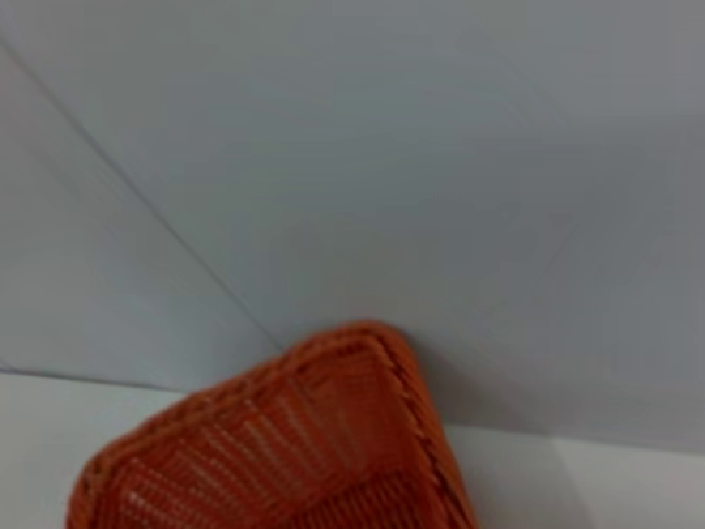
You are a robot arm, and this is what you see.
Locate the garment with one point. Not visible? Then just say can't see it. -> can't see it
